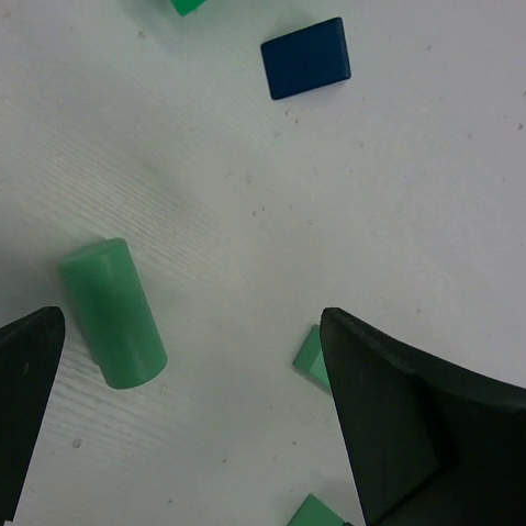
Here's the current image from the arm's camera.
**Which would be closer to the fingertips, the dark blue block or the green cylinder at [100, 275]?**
the green cylinder

